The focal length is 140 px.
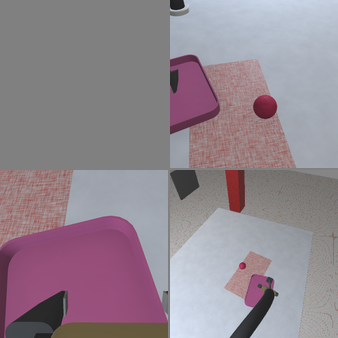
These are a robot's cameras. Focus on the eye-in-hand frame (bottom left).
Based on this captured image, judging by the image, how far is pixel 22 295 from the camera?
7.04 inches

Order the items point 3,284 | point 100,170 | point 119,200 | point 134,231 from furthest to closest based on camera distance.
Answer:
point 100,170, point 119,200, point 3,284, point 134,231

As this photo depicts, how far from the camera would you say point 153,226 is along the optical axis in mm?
184

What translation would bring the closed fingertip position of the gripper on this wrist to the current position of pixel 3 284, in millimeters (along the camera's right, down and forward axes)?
(-134, -3, 47)

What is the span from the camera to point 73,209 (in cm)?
21.8

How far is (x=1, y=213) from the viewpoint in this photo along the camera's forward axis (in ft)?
0.798

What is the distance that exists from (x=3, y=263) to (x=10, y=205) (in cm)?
11.6

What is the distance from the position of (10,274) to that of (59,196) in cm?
14.4

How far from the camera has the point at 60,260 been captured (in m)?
0.187

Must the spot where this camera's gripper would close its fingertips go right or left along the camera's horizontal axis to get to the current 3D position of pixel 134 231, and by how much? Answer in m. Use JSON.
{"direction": "right", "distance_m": 0.027}

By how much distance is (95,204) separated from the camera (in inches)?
8.41

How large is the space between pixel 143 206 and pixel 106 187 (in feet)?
0.215

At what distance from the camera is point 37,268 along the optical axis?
0.618 feet

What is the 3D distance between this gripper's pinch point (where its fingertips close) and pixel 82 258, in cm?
6.9

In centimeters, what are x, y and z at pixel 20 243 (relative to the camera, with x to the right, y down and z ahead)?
(-8.7, -1.4, 19.1)

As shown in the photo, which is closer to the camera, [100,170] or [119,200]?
[119,200]

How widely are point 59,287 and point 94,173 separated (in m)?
0.195

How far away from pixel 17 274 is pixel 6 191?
6.71 inches

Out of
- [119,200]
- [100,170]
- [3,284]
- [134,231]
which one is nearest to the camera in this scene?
[134,231]

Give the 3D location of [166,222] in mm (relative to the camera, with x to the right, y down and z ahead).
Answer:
(108, -41, 182)

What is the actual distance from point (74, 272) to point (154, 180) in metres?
0.182

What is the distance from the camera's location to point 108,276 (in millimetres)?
168

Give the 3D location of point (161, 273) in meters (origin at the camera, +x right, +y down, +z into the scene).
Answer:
(0.090, 0.023, 0.161)

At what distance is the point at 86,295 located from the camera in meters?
0.165

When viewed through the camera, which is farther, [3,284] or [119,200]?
[119,200]

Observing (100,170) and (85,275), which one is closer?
(85,275)
